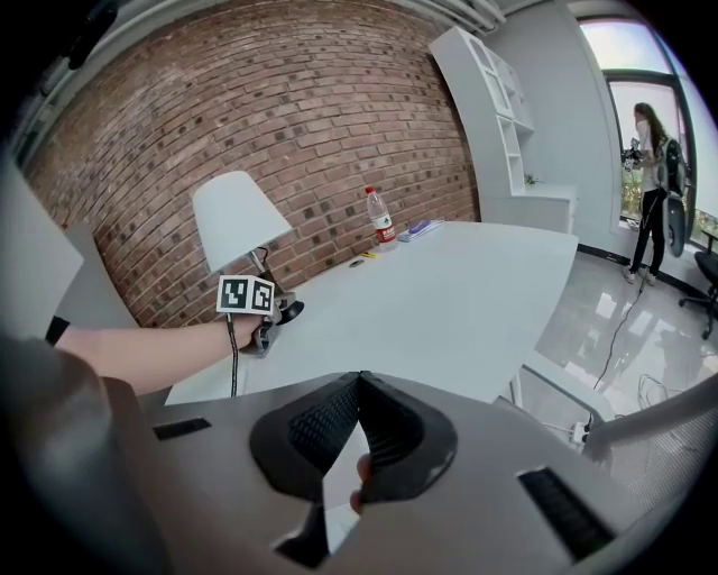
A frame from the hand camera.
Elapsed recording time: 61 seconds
Measure the straight-line distance from the lamp at column 238, row 219 to the spot at pixel column 447, row 263. 46.6 centimeters.
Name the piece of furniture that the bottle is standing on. a white table
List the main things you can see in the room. table, lamp, bottle, shelves, brick wall, window, chairs, people
Does the camera see the lamp at column 238, row 219 from a shorter distance than the spot at pixel column 447, row 263? Answer yes or no. Yes.
Please tell me the depth of the spot at pixel column 504, row 327 as seen from the camera. 19.9 centimeters.
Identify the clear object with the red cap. It is a plastic bottle.
depth from camera for the spot at pixel column 476, row 169 85.3 centimeters.
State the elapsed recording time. 61 seconds
